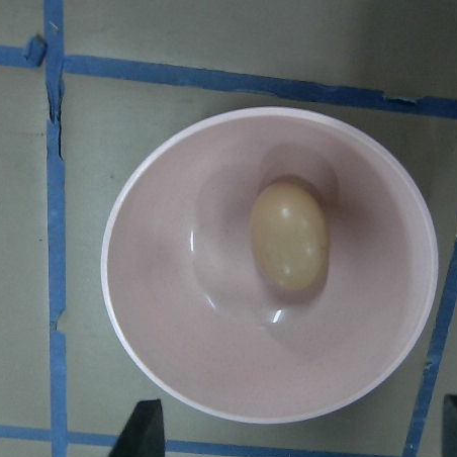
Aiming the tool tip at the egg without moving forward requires 0.000 m to the left and 0.058 m up.
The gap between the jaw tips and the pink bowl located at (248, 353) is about 0.093 m.
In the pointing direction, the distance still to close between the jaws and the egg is 0.073 m.
